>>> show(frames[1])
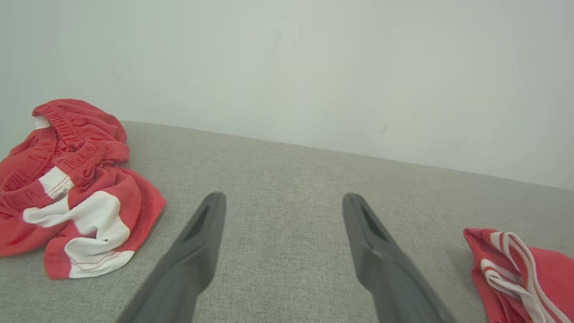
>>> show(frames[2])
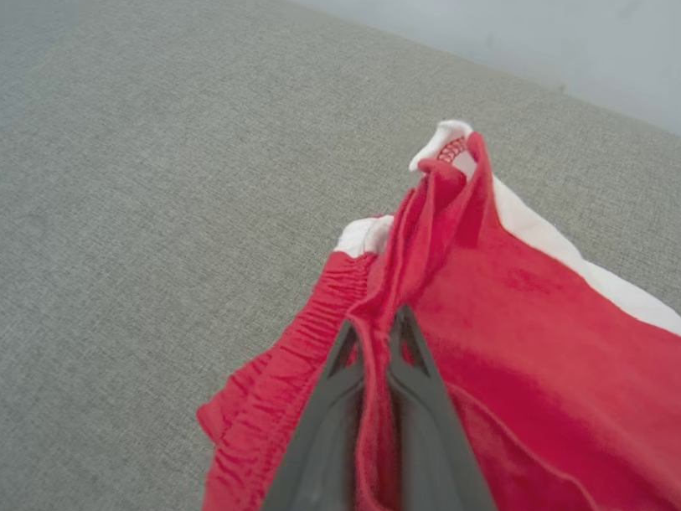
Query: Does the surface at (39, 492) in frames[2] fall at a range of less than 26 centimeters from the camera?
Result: yes
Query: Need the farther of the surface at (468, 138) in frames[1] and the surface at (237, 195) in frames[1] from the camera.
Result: surface at (468, 138) in frames[1]
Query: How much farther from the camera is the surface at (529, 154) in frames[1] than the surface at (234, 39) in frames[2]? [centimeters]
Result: 38.5
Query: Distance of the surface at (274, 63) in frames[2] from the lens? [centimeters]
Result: 29.0
